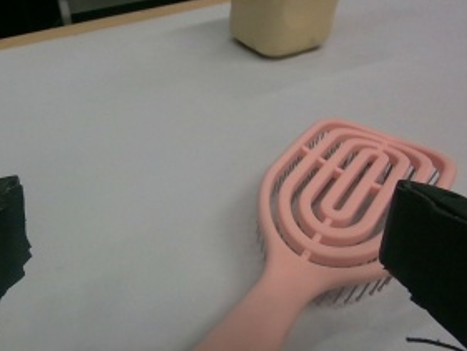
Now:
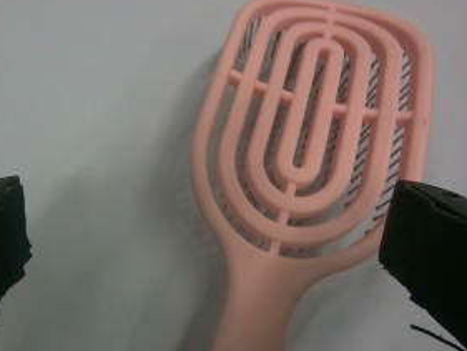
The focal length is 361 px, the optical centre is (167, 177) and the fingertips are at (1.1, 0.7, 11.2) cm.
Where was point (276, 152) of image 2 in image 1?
[322, 199]
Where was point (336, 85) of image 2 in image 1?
[377, 174]
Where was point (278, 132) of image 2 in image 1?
[326, 189]
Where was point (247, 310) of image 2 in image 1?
[268, 294]
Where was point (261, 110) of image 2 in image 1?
[317, 172]
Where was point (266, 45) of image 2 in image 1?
[330, 143]
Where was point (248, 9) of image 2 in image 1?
[322, 121]
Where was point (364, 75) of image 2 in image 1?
[400, 172]
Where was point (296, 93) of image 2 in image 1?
[346, 171]
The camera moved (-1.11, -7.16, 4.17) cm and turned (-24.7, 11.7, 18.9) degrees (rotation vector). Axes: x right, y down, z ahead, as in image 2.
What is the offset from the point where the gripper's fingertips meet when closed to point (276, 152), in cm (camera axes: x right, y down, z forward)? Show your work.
In image 1: (322, 199)
Lens distortion: small
Corrected for the turn = (322, 199) rotated by (24.7, -11.7, -18.9) degrees = (224, 0)
Parallax in y = 0 - 152 = -152 px
Pixels from centre = 0 - 177 = -177 px
Depth = (focal length * move down - pixels from centre * move ahead) / parallax = (361 * (-7.16) - (-177) * 4.17) / (-152) = (-2584.76 - (-738.09)) / (-152) = -1846.67 / (-152) = 12.1 cm
Right of the camera = (x - centre x) * depth / focal length = (276 - 167) * 12.1 / 361 = 3.7 cm
Down from the camera = (y - centre y) * depth / focal length = (152 - 177) * 12.1 / 361 = -0.8 cm
Offset = (right, down, depth) - fingertips = (3.7, -0.8, 12.1) - (1.1, 0.7, 11.2) = (2.6, -1.5, 0.9) cm
Between the fingers? maybe
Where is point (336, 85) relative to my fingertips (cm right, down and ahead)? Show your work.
In image 1: (377, 174)
Lens distortion: small
Corrected for the turn = (377, 174) rotated by (24.7, -11.7, -18.9) degrees = (271, -45)
Parallax in y = -45 - 85 = -130 px
Pixels from centre = -45 - 177 = -222 px
Depth = (focal length * move down - pixels from centre * move ahead) / parallax = (361 * (-7.16) - (-222) * 4.17) / (-130) = (-2584.76 - (-925.74)) / (-130) = -1659.02 / (-130) = 12.8 cm
Right of the camera = (x - centre x) * depth / focal length = (336 - 167) * 12.8 / 361 = 6.0 cm
Down from the camera = (y - centre y) * depth / focal length = (85 - 177) * 12.8 / 361 = -3.3 cm
Offset = (right, down, depth) - fingertips = (6.0, -3.3, 12.8) - (1.1, 0.7, 11.2) = (4.9, -4.0, 1.6) cm
Between the fingers? no
